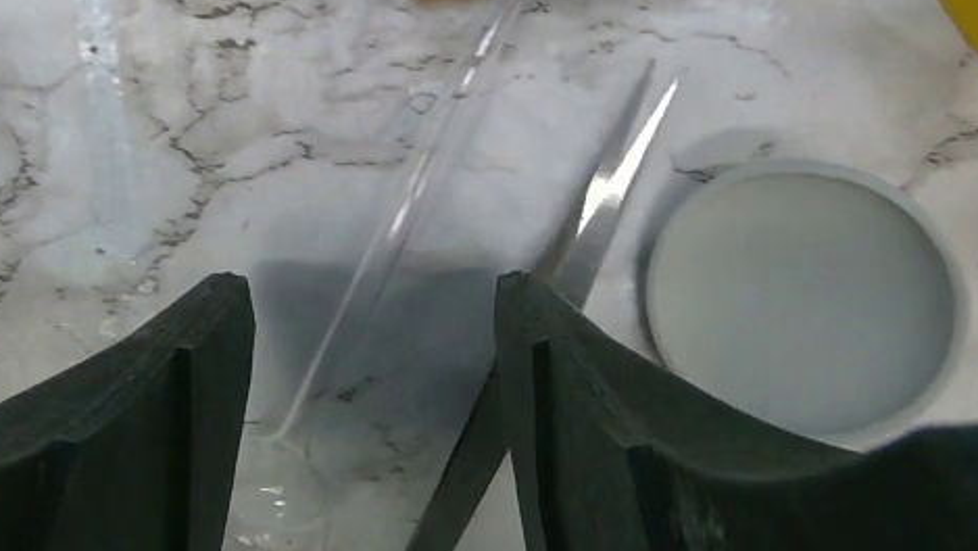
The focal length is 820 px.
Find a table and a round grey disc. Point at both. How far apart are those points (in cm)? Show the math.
Table: at (368, 293), depth ≈ 16.2 cm
Round grey disc: at (797, 295), depth ≈ 15.7 cm
Difference across the image ≈ 8.3 cm
Depth difference = 16.2 - 15.7 = 0.5 cm
Straight-line distance = √(difference across the image² + depth difference²) = √(8.3² + 0.5²) = 8.3 cm
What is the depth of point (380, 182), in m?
0.159
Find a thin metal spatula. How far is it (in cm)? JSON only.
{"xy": [580, 238], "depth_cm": 16.0}
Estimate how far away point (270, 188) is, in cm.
16.0
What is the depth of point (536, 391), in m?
0.121
